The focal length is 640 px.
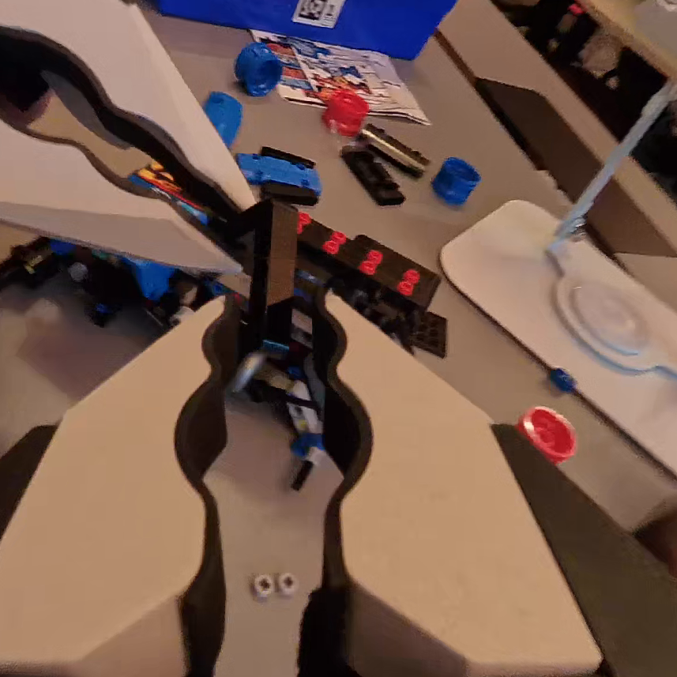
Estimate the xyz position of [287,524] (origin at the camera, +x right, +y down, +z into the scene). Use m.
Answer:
(-0.023, 0.078, 0.261)

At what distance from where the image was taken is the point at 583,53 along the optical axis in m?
2.802

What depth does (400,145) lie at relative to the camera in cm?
49.2

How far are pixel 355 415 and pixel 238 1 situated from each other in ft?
1.663

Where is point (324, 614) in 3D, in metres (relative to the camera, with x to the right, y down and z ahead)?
(-0.007, 0.103, 0.234)

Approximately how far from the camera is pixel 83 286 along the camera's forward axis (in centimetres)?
27.3

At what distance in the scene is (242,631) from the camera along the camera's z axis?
0.740 feet

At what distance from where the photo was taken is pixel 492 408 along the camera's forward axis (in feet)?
1.197

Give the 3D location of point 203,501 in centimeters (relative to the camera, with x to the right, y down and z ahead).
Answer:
(-1.8, 2.1, 7.9)

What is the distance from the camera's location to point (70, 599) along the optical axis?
2.57 inches

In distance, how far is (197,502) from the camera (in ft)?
0.257

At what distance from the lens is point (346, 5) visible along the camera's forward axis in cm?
55.7

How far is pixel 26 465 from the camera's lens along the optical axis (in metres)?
0.081
